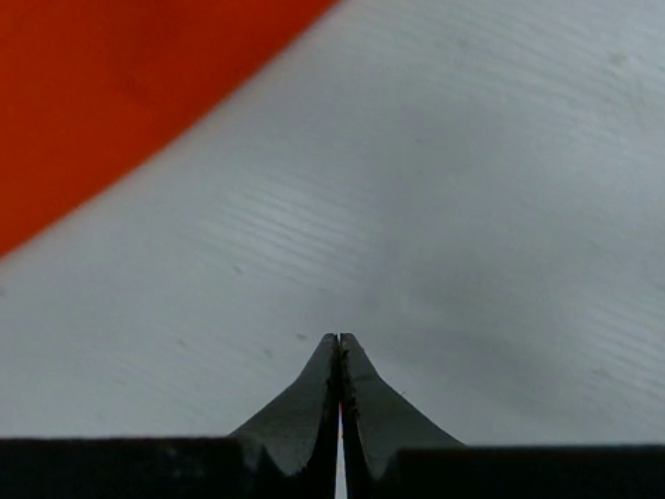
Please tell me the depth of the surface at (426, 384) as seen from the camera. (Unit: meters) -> 0.189 m.
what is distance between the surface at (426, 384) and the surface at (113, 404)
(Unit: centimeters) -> 13.4 cm.
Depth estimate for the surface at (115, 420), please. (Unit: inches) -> 9.2 in.
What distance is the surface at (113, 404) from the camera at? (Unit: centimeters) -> 23.3 cm.
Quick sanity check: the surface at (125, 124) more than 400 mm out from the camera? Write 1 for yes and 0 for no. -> 0
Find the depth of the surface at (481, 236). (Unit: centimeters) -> 17.4 cm.
